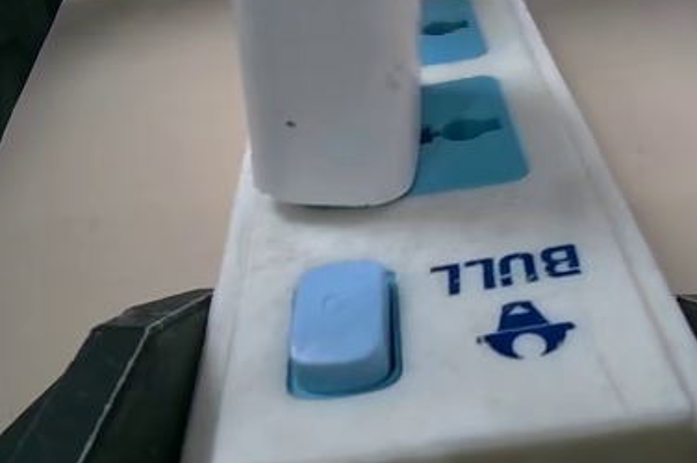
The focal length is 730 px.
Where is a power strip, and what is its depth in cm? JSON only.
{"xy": [545, 408], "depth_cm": 7.3}
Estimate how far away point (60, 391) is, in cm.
6.7
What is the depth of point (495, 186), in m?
0.103
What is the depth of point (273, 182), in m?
0.100
